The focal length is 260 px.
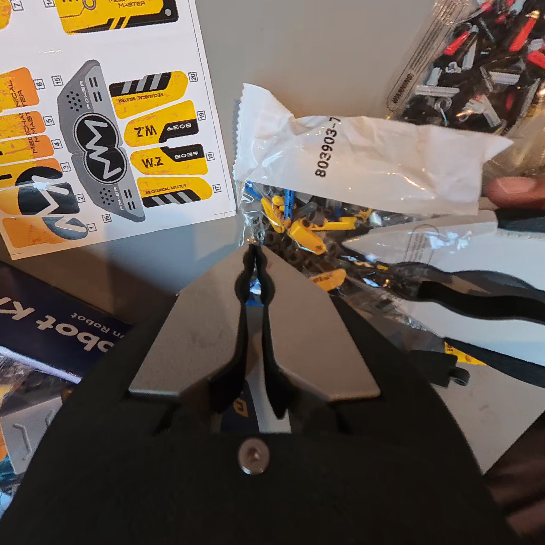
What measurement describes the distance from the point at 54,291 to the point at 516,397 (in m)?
0.37

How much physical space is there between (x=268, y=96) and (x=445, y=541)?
0.547 feet

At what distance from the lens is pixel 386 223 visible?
141 mm

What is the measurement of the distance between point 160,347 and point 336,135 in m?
0.12

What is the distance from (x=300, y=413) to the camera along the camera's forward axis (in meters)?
0.07

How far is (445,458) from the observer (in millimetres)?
55

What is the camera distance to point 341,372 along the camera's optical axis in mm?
71

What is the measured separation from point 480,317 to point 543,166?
0.14 metres

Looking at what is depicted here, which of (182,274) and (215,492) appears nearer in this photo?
(215,492)

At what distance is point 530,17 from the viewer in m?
0.15

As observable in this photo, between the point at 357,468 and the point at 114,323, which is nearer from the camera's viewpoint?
the point at 357,468

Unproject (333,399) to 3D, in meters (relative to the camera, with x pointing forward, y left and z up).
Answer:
(0.065, -0.014, -0.031)

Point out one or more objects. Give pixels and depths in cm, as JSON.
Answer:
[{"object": "grey table", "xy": [299, 26], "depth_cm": 14.2}]

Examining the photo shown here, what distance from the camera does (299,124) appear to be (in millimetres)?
134

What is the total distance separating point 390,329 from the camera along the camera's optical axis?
0.20 m

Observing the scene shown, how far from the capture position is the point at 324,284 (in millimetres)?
151

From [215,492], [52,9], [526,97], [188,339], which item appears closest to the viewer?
[215,492]

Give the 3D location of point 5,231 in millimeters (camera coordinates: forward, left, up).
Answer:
(135, 146, 22)
